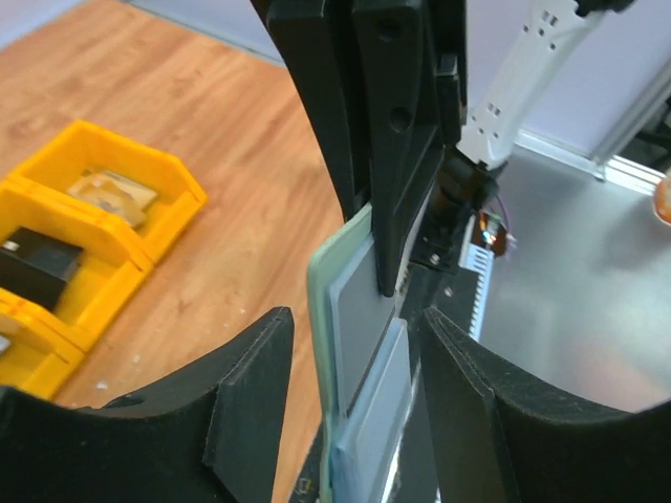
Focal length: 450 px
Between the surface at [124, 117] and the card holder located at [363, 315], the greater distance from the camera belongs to the surface at [124, 117].
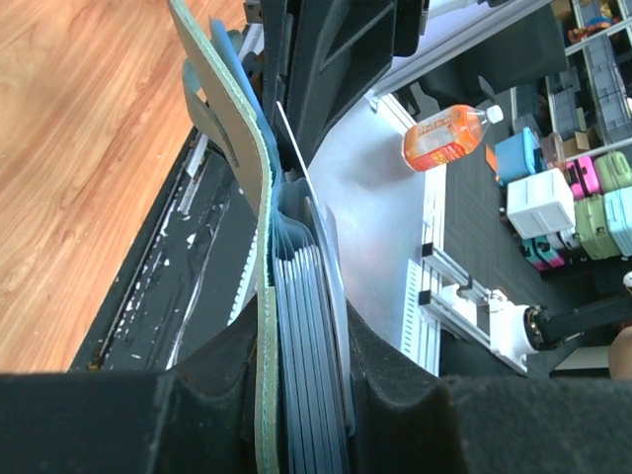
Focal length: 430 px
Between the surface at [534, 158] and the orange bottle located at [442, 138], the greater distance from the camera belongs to the surface at [534, 158].
